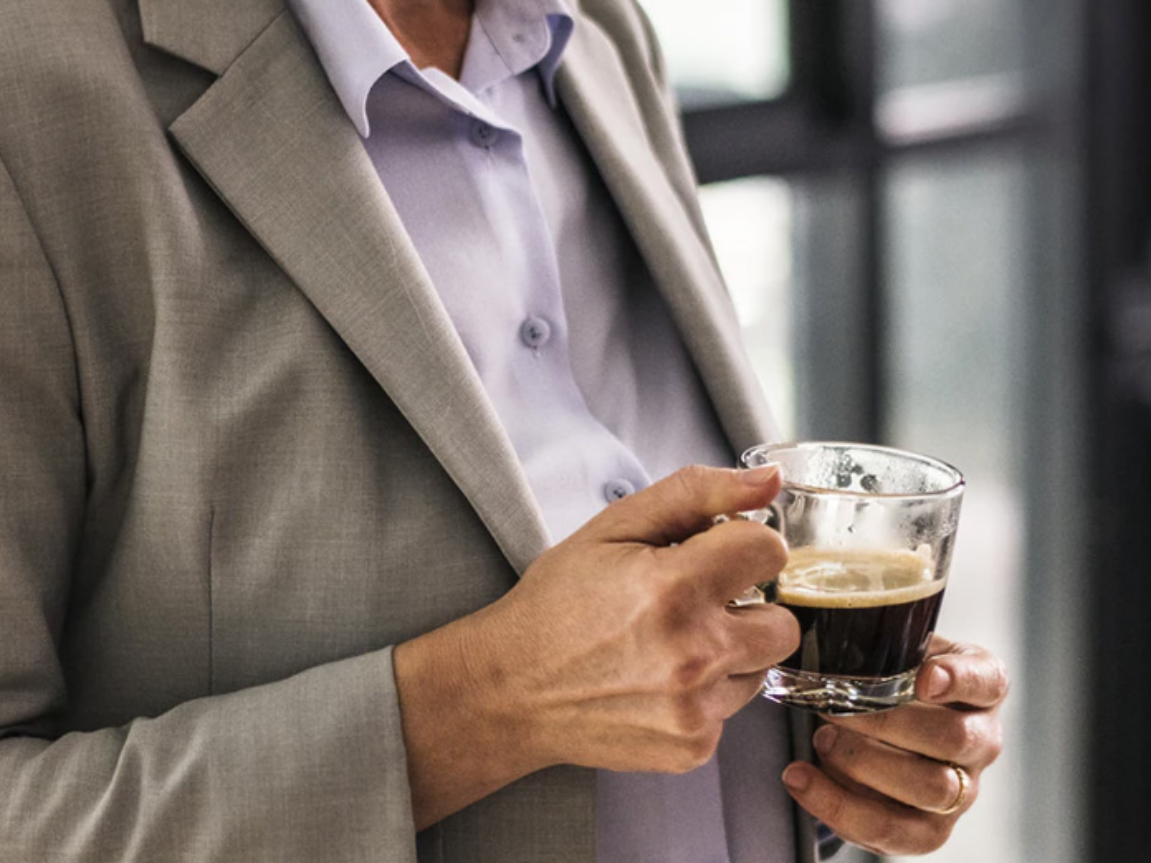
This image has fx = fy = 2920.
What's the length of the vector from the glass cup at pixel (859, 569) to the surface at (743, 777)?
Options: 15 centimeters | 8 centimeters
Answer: 15 centimeters
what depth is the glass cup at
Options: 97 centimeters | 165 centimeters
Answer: 97 centimeters
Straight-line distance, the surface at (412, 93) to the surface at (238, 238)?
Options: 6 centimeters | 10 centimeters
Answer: 10 centimeters
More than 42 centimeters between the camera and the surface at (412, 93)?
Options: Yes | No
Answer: Yes
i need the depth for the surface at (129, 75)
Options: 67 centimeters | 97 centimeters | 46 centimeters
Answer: 97 centimeters
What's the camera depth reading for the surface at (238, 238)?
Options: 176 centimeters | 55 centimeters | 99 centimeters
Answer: 99 centimeters
